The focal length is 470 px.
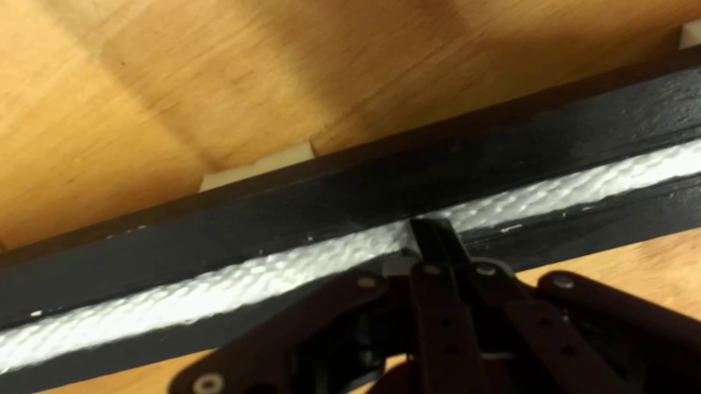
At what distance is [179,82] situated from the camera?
193mm

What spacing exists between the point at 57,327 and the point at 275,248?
98mm

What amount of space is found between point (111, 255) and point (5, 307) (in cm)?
5.3

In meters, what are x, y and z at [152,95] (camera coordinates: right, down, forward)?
(-0.083, -0.042, 0.195)

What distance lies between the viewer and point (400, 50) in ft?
0.623

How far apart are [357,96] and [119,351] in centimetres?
14.8

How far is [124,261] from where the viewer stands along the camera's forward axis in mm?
170

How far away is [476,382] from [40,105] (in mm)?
204

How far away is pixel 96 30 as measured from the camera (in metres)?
0.180

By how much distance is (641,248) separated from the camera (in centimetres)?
25.4

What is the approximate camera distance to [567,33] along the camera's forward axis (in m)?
0.189

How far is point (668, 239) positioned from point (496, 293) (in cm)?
19.1

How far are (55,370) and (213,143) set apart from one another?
0.392 ft

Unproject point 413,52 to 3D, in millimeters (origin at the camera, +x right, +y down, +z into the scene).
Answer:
(26, -59, 190)

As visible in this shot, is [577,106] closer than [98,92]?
Yes

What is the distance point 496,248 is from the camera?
176 mm

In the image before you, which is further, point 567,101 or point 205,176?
point 205,176

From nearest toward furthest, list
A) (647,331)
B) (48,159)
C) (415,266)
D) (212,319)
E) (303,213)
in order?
(647,331) → (415,266) → (303,213) → (212,319) → (48,159)

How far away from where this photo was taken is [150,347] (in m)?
0.196

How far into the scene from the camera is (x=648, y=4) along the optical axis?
184mm

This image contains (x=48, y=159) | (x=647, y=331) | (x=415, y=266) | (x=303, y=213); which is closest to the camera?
(x=647, y=331)

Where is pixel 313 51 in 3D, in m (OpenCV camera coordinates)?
(-0.015, -0.059, 0.188)

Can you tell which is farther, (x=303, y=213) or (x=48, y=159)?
(x=48, y=159)
